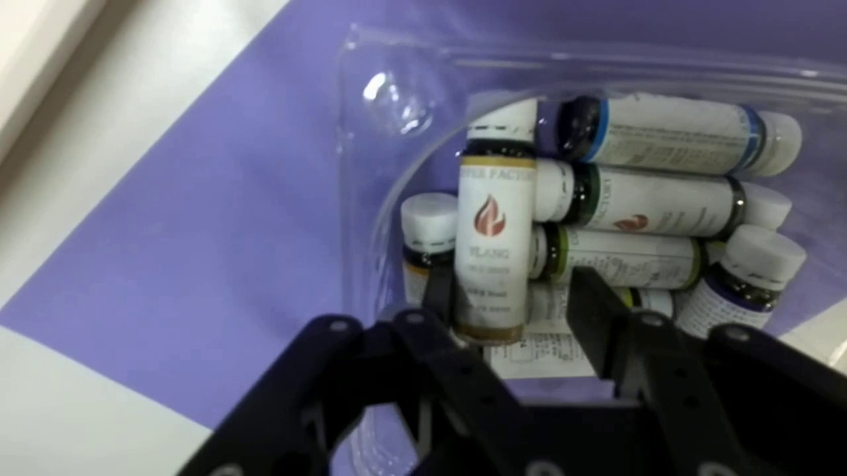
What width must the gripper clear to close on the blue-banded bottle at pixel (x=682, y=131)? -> I'd put it at 2.4 cm.
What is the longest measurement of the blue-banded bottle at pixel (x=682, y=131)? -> Around 8.5 cm long.
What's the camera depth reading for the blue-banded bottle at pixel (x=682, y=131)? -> Maybe 15.4 cm.
